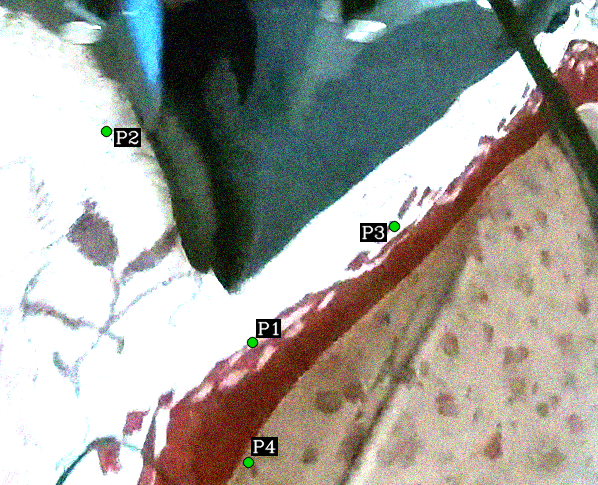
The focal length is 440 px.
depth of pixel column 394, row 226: 34.3 cm
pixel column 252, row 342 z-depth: 28.1 cm
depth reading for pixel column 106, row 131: 12.8 cm
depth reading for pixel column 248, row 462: 33.9 cm
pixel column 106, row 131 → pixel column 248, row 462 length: 30.7 cm
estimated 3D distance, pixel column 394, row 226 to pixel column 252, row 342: 14.4 cm
